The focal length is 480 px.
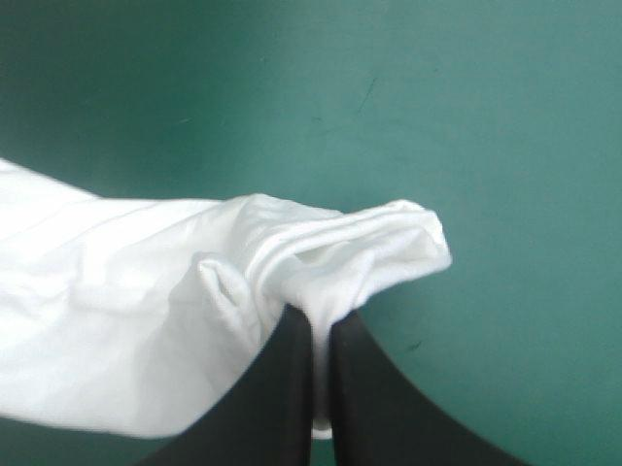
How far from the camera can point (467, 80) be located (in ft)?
0.905

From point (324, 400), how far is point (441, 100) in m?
0.208

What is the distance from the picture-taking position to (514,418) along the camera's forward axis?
26.5 centimetres

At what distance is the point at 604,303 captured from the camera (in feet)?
0.873

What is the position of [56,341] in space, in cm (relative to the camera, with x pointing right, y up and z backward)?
(-12.3, -6.4, -23.5)

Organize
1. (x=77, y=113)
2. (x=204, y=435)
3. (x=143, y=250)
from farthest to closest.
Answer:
(x=77, y=113), (x=143, y=250), (x=204, y=435)

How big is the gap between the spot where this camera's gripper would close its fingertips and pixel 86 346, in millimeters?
160

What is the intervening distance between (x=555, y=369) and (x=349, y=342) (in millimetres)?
220

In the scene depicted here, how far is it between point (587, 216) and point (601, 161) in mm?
32

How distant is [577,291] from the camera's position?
0.877ft

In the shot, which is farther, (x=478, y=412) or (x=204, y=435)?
(x=478, y=412)

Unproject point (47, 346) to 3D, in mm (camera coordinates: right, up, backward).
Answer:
(-127, -66, -234)

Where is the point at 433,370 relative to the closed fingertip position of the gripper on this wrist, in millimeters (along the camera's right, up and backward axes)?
(67, -57, -146)

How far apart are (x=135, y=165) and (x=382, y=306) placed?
0.164 meters

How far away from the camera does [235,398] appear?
0.253 feet

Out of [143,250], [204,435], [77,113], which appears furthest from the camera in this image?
[77,113]

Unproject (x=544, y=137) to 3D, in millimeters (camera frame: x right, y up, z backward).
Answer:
(132, 41, -272)

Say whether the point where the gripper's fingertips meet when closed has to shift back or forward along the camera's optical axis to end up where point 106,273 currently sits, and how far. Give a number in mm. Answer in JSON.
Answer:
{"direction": "forward", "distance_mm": 115}

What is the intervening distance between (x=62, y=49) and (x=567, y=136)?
0.296 m

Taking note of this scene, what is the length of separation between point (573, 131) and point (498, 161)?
45 mm

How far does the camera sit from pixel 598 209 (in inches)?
10.60

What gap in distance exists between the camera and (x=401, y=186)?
0.274 meters

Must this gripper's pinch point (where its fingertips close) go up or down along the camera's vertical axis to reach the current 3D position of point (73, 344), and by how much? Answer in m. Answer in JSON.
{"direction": "down", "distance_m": 0.033}

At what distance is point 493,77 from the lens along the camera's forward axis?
27.5 cm

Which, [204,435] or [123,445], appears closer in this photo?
[204,435]

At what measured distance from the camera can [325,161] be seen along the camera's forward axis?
0.909 feet
